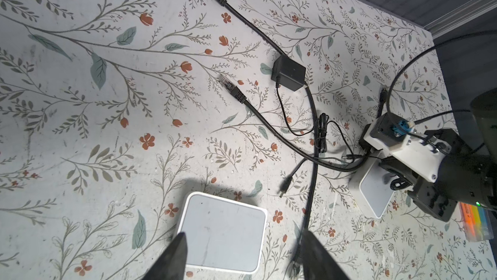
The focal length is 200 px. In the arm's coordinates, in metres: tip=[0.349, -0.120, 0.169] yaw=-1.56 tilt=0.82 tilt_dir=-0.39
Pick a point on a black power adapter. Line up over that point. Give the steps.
Black power adapter: at (289, 72)
Spot straight below the gripper: (193, 214)
Error right in the image: about 0.134 m
Error up in the image: about 0.190 m
Image right, in the arm's axes = (cos(yaw), sin(yaw)) = (cos(-1.56), sin(-1.56)) = (0.011, -1.000)
Image up, in the arm's axes = (-sin(yaw), cos(yaw)) = (1.000, 0.011)
Move = error right * image right + error up * image up = 0.134 * (0.011, -1.000) + 0.190 * (1.000, 0.011) = (0.191, -0.132) m
Target = tip + move = (0.349, -0.120) + (0.191, -0.132) = (0.540, -0.252) m
Length of the move = sqrt(0.191^2 + (-0.132)^2) = 0.232 m
Lined up to begin with (within 0.02 m)? 0.232 >= 0.02, so no
